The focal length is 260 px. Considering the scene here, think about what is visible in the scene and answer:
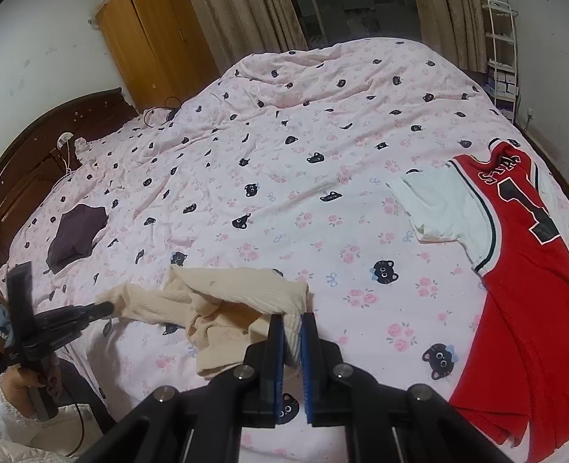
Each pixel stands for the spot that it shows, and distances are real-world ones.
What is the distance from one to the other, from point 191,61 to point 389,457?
91.67 inches

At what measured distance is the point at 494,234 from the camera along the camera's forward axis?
0.236 m

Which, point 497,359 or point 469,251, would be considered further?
point 469,251

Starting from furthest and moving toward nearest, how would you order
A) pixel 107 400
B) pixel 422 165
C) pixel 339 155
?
1. pixel 339 155
2. pixel 422 165
3. pixel 107 400

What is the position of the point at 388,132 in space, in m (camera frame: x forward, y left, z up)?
(0.491, -0.219, 0.216)

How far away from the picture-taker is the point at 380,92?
2.047 ft

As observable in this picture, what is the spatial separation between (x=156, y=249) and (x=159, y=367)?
232 mm

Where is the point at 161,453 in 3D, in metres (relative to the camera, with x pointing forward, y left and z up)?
(0.041, 0.032, -0.055)

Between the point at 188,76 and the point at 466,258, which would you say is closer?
the point at 466,258

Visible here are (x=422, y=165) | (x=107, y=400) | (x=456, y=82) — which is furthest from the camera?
(x=456, y=82)

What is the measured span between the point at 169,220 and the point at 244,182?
17.2 cm

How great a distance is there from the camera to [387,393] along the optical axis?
2.52 inches

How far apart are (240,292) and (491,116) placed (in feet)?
2.275

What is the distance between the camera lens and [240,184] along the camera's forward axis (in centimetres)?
49.5

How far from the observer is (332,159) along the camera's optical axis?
0.467 m

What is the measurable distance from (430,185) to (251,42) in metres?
2.072

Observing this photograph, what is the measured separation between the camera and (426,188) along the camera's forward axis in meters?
0.334

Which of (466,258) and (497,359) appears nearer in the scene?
(497,359)

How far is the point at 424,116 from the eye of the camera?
503 mm

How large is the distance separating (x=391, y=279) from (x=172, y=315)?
25.2 cm

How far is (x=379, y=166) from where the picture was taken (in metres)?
0.408

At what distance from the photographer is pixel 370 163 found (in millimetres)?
420

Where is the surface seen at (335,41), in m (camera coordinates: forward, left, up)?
(1.608, -0.389, 1.531)
